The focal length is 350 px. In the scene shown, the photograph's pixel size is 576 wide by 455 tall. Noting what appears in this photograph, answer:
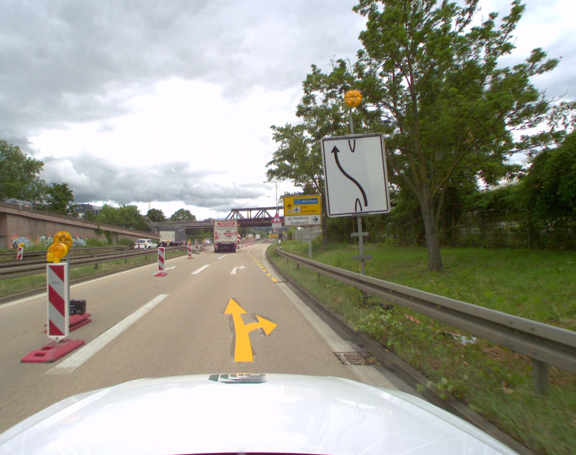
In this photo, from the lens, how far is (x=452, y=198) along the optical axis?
744 inches

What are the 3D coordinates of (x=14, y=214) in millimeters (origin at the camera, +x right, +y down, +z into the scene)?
(-33877, -1586, 38156)

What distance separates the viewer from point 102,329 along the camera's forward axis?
5494 millimetres

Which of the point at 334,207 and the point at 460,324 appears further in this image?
the point at 334,207

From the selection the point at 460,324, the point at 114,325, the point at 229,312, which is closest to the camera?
the point at 460,324

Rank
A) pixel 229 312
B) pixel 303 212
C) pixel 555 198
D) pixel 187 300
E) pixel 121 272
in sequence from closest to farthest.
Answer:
pixel 229 312 < pixel 187 300 < pixel 555 198 < pixel 121 272 < pixel 303 212

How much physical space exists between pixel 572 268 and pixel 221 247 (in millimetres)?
30360

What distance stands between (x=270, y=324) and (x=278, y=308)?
1527 millimetres

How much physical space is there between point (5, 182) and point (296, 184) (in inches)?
2068

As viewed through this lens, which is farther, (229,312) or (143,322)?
(229,312)

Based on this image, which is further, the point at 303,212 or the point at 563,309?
the point at 303,212

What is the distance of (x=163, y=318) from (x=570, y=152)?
37.9 ft

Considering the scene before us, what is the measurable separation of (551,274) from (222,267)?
13981 mm

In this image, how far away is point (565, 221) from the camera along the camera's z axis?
1323 centimetres

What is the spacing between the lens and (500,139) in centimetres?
1040

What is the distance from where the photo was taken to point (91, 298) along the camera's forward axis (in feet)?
28.3

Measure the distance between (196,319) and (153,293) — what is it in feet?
12.9

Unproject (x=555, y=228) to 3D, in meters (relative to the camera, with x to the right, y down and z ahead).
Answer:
(9.11, 0.08, 13.91)

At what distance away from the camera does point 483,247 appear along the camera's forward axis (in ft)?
54.7

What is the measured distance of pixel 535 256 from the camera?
1193 cm

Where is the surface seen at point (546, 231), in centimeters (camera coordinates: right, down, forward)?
(907, 20, 1427)

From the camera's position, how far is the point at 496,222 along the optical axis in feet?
54.1

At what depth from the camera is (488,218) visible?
666 inches
